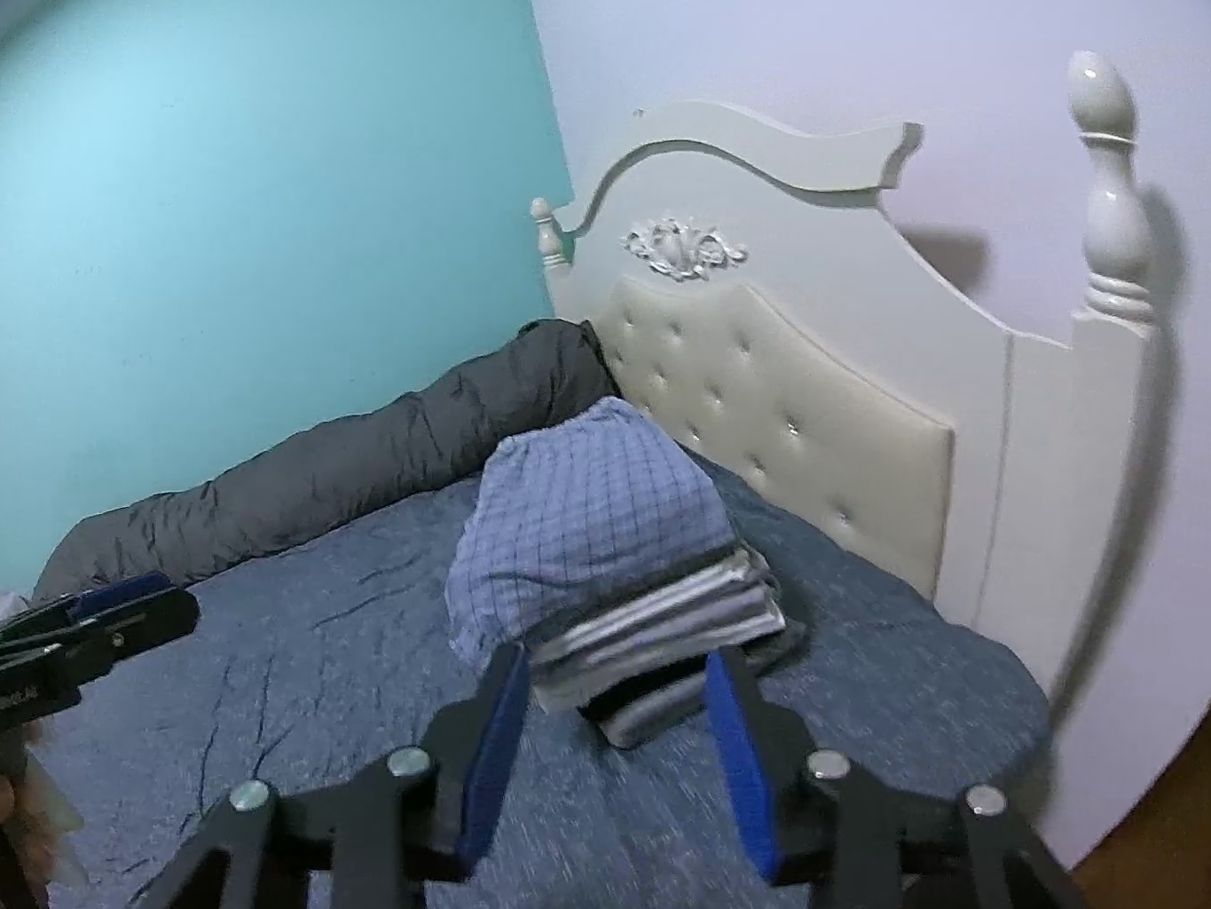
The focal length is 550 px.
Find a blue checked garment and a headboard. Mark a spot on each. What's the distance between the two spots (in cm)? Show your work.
Blue checked garment: at (592, 507), depth ≈ 46.1 cm
Headboard: at (740, 270), depth ≈ 66.6 cm
Difference across the image ≈ 37.3 cm
Depth difference = 66.6 - 46.1 = 20.5 cm
Straight-line distance = √(difference across the image² + depth difference²) = √(37.3² + 20.5²) = 42.6 cm
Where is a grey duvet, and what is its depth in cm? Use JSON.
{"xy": [617, 907], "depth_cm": 36.4}
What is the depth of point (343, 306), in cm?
121.9
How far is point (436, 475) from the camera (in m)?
1.152
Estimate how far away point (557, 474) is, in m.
0.514
